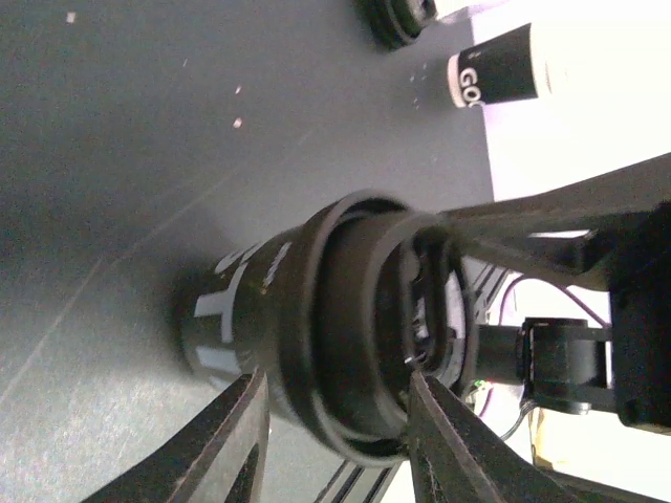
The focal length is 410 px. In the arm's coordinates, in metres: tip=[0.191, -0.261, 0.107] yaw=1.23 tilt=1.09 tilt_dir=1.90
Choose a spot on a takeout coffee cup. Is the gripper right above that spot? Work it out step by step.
Takeout coffee cup: pixel (215, 314)
Spot straight below the gripper: (299, 390)
Offset right in the picture ≈ 0.016 m (measured in the arm's xy plane; from this camera angle, the point appears left of the landing spot)
Offset up in the picture ≈ 0.018 m
Picture right, in the arm's axes = (cos(yaw), sin(yaw)) = (cos(1.23), sin(1.23)) = (0.334, 0.942)
Picture up, in the arm's axes = (-sin(yaw), cos(yaw)) = (-0.942, 0.334)
Move = offset right · picture right + offset up · picture up = 0.016 · (0.334, 0.942) + 0.018 · (-0.942, 0.334) = (-0.012, 0.021) m
Target = tip + move = (0.191, -0.261) + (-0.012, 0.021) = (0.179, -0.240) m
Distance to move = √((-0.012)² + 0.021²) = 0.024 m
Lined up (within 0.02 m)? 0.024 ≥ 0.02, so no
